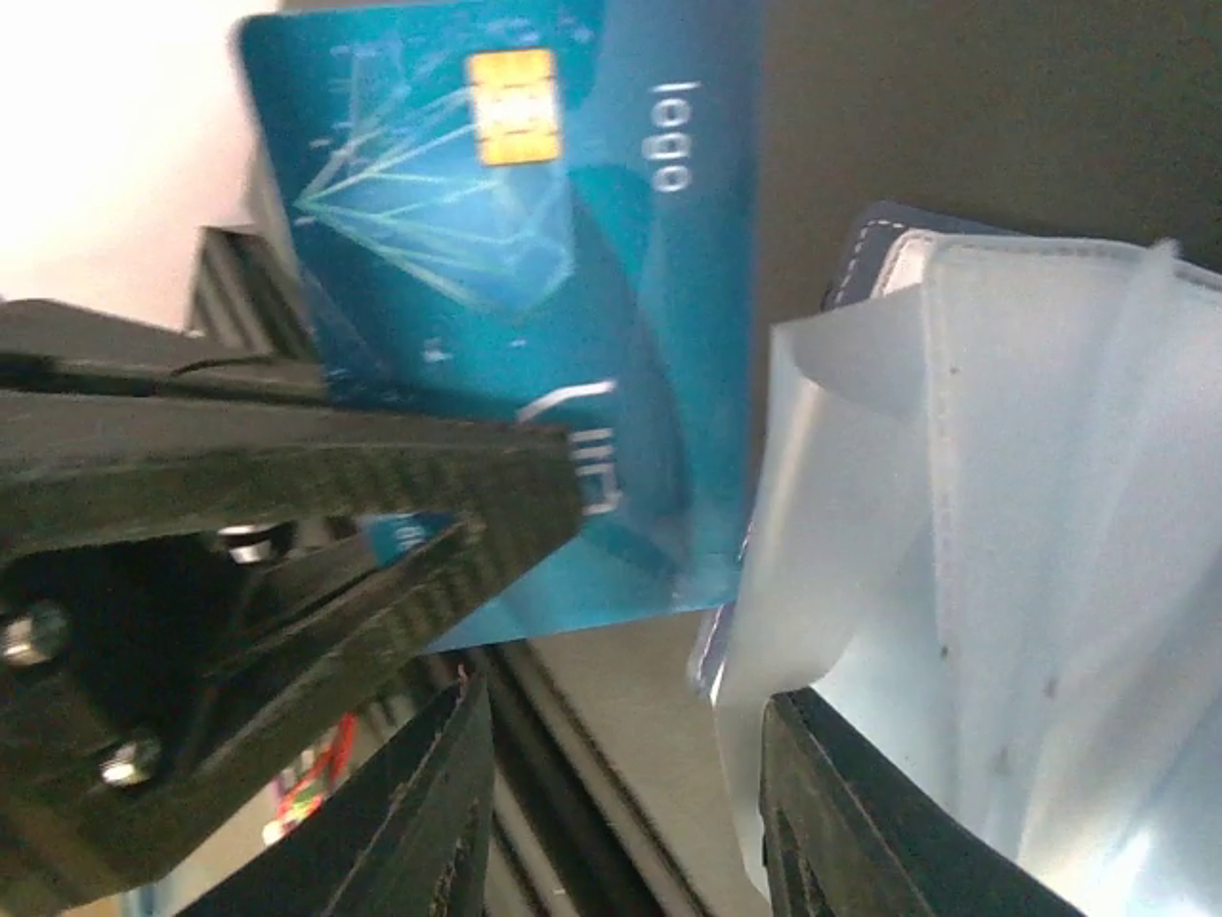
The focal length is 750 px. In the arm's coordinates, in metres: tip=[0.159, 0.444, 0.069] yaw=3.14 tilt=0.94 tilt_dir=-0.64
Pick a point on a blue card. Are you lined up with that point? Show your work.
Blue card: at (516, 180)
Where the gripper would land if lowered vertically: (857, 656)
Offset right in the image ≈ 0.006 m (as if seen from straight overhead; perspective puts the point's pixel left of the landing spot)
Offset up in the image ≈ 0.063 m
Image right, in the arm's axes = (cos(yaw), sin(yaw)) = (cos(3.14), sin(3.14)) = (-1.000, 0.002)
Image up, in the arm's axes = (-sin(yaw), cos(yaw)) = (-0.002, -1.000)
Move = offset right × image right + offset up × image up = 0.006 × (-1.000, 0.002) + 0.063 × (-0.002, -1.000) = (-0.006, -0.063) m
Goal = tip + move = (0.159, 0.444) + (-0.006, -0.063) = (0.153, 0.381) m
Length of the move = √((-0.006)² + (-0.063)²) = 0.063 m
Lined up (within 0.02 m)? 0.063 ≥ 0.02, so no
